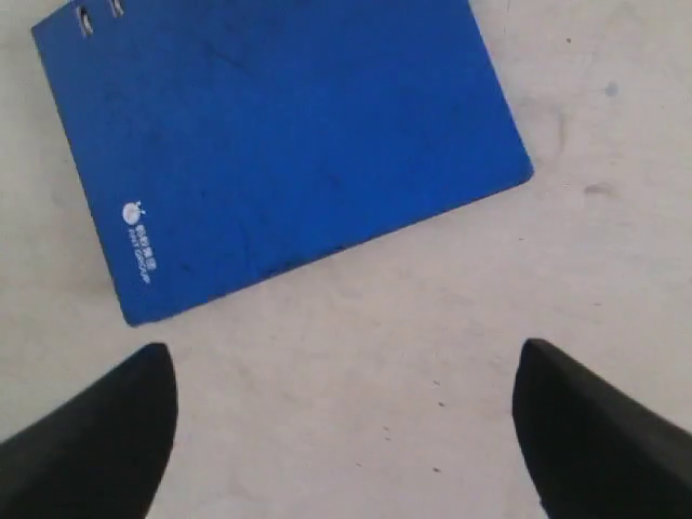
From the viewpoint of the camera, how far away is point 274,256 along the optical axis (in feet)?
0.71

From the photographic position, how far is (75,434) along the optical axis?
0.08 meters

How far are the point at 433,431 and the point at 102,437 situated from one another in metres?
0.15

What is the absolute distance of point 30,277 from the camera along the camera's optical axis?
0.30 meters

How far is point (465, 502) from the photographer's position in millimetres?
208

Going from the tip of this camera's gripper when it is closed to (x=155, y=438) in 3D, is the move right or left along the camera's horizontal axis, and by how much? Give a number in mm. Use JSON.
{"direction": "left", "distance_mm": 39}

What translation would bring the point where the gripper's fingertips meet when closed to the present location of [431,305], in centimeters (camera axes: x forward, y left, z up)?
(9.3, -3.3, 0.7)

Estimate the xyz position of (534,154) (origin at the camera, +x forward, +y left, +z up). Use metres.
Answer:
(0.200, -0.071, 0.031)

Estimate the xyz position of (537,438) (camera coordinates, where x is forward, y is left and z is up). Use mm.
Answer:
(108, -39, -40)

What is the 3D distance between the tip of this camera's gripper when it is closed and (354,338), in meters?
0.11

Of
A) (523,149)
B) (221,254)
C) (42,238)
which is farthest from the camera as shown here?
(42,238)

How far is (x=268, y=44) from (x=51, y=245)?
0.17 metres

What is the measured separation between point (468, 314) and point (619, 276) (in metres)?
0.05

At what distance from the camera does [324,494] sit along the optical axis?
0.23 m

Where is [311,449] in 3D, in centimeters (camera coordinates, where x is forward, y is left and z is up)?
(23.3, 1.4, -9.2)

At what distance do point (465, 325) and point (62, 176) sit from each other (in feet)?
0.74

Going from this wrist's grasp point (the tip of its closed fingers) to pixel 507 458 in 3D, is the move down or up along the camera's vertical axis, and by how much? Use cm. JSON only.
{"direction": "down", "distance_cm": 4.9}

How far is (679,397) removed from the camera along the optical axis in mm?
181

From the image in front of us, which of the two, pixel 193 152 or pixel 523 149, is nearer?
pixel 523 149

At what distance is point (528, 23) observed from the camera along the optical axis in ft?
0.66

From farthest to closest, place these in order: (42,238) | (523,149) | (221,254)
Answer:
1. (42,238)
2. (221,254)
3. (523,149)

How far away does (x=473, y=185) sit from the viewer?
0.621 feet

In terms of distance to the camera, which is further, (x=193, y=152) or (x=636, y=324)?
(x=193, y=152)

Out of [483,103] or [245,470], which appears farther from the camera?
[245,470]

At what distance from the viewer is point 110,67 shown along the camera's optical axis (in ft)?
0.80

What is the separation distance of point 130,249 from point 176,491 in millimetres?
121

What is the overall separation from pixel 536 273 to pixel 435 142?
0.06m
